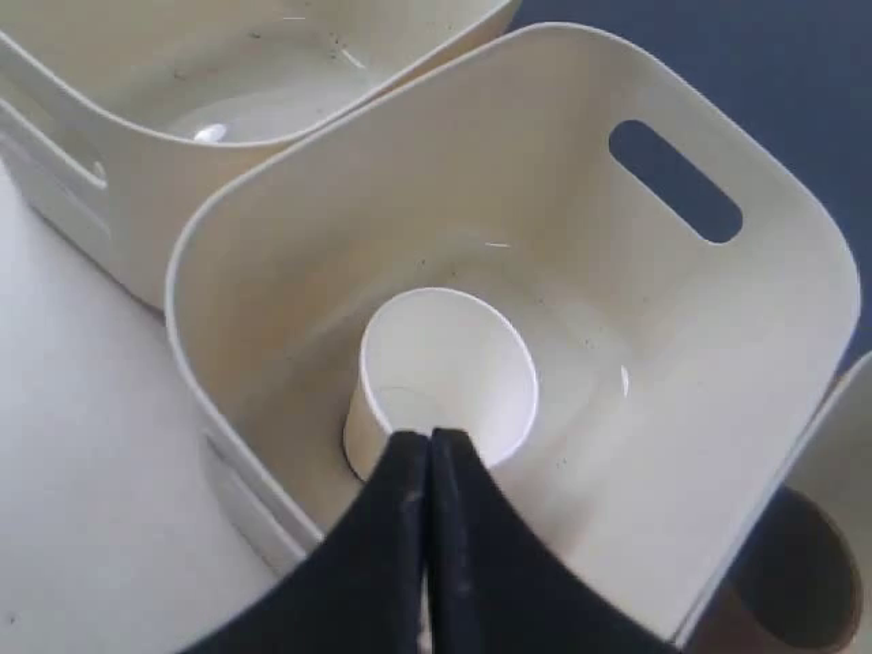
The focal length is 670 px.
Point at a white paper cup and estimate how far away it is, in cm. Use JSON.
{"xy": [446, 361], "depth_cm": 28.5}
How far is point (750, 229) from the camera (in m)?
0.31
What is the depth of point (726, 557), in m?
0.19
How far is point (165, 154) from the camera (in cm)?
20.3
